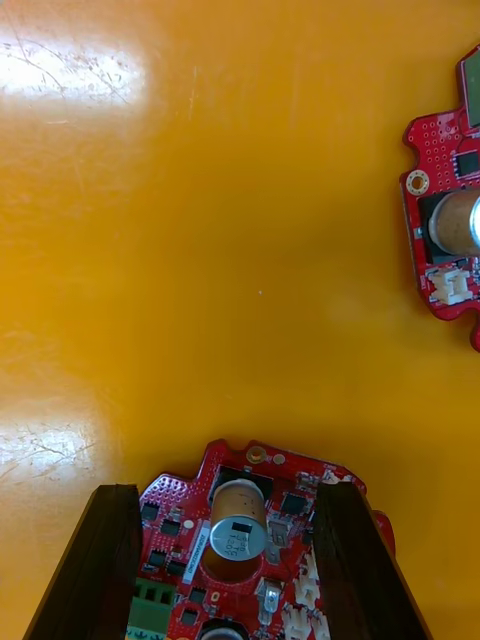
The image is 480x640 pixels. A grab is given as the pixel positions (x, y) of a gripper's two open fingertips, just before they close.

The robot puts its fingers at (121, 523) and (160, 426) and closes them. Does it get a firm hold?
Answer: No

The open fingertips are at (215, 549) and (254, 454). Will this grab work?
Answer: Yes

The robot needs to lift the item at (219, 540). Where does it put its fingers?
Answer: [[177, 504], [303, 503]]

